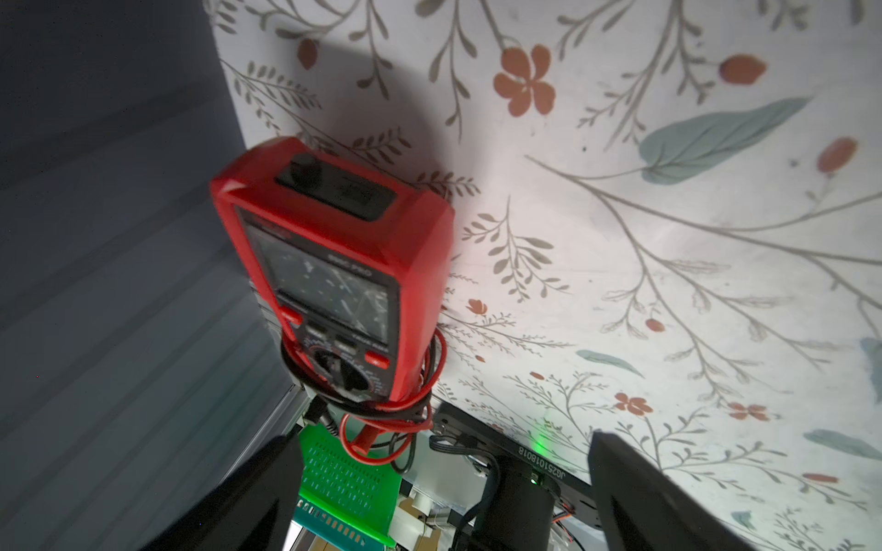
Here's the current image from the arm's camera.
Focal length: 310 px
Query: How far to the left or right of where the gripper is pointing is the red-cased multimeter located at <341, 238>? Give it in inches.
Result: For the red-cased multimeter located at <341, 238>: 1.2 in left.
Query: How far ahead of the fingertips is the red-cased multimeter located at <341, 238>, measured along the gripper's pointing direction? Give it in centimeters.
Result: It's 2.5 cm.
